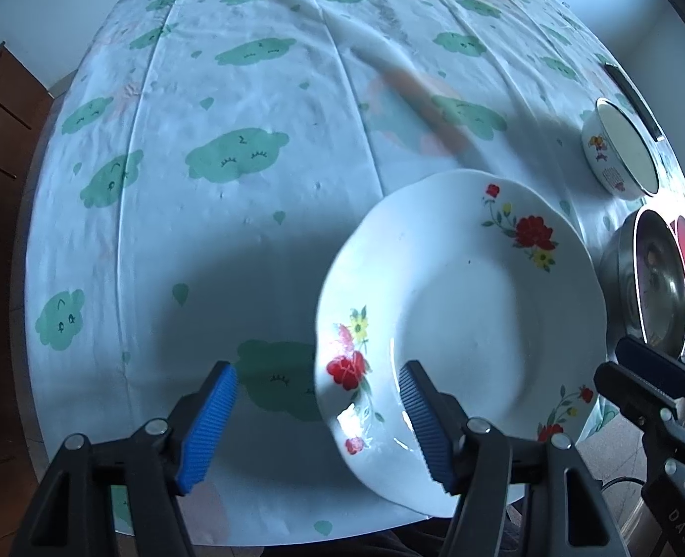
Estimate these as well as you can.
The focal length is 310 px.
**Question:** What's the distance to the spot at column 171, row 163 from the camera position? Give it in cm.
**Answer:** 18.2 centimeters.

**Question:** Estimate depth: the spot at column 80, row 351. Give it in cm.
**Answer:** 15.2 centimeters.

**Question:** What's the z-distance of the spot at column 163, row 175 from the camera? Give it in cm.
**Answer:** 18.0 centimeters.

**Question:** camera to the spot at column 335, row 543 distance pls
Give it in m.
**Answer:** 0.142 meters.

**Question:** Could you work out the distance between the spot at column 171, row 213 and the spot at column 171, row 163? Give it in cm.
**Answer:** 4.2 centimeters.

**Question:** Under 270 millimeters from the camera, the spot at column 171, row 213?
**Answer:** Yep.

